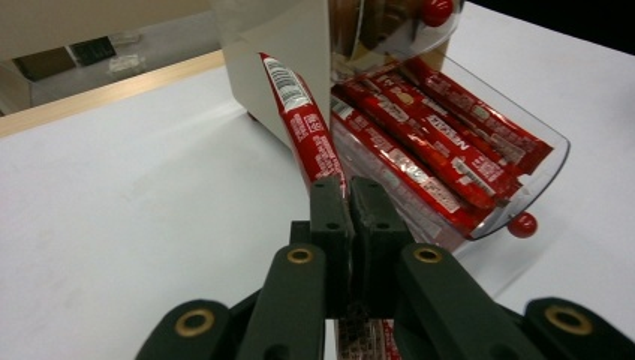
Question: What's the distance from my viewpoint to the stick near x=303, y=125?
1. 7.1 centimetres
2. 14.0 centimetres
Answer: 2

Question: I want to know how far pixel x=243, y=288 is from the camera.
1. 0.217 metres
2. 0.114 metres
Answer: 1

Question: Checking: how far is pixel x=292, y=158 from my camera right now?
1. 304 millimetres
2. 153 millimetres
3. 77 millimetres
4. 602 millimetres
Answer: 1

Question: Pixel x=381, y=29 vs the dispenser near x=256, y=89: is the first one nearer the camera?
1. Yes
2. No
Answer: 1

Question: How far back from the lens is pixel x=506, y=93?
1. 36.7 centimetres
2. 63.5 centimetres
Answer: 1

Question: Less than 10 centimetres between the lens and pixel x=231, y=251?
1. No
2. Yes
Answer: 1

